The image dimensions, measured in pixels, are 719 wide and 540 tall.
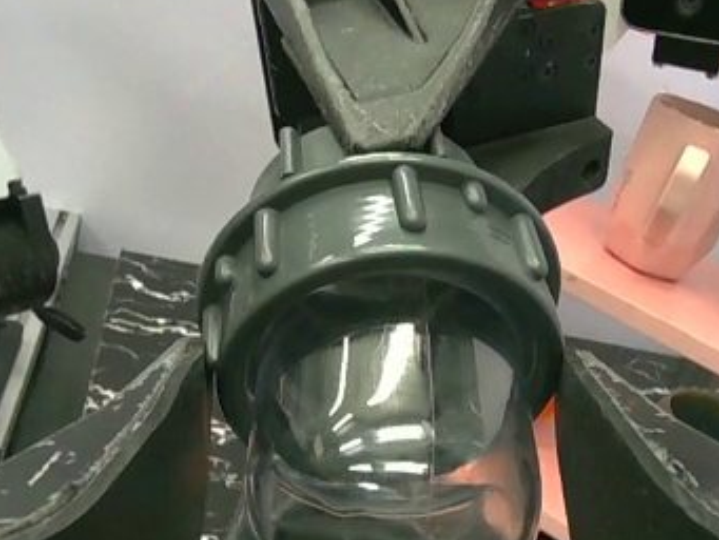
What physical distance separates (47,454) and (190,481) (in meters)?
0.020

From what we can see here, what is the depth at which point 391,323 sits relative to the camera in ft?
0.414

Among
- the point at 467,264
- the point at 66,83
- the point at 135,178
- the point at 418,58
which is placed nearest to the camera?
the point at 467,264

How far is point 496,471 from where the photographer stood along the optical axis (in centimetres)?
12.4

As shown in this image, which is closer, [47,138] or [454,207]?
[454,207]

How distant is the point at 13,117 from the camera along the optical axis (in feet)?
2.461

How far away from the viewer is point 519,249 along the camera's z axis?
0.133 metres

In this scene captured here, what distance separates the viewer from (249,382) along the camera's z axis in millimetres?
134

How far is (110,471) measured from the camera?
0.090 metres

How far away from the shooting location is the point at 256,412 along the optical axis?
13.4 cm

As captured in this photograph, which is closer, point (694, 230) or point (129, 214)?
point (694, 230)

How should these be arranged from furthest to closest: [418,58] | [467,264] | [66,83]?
[66,83]
[418,58]
[467,264]

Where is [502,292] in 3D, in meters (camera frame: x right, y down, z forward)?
(0.022, 0.003, 0.128)

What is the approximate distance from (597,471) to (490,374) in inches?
1.15

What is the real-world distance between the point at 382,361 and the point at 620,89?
0.754 m

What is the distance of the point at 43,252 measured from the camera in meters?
0.479

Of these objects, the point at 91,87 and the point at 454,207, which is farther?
the point at 91,87

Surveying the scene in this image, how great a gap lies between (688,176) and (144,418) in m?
0.440

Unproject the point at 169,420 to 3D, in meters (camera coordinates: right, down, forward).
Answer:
(-0.024, 0.019, 0.108)

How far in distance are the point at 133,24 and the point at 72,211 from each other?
191mm

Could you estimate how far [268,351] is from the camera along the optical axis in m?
0.132

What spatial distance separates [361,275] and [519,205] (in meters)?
0.033

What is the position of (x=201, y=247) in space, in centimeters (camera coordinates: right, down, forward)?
(-15.6, -2.2, 82.8)
